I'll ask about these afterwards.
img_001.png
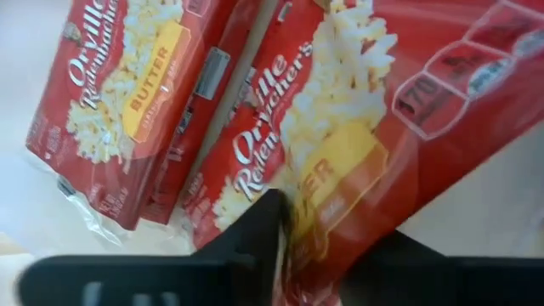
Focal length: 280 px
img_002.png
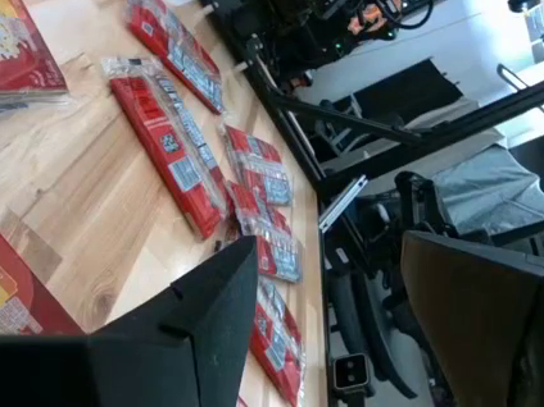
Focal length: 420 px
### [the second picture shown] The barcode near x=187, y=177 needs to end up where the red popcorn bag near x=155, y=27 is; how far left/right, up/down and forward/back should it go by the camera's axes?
56 mm left, then 172 mm up, then 76 mm forward

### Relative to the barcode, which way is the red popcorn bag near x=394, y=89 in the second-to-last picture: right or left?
right

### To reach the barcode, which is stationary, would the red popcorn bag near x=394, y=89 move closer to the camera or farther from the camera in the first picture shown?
farther

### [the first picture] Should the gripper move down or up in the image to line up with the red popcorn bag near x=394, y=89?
up

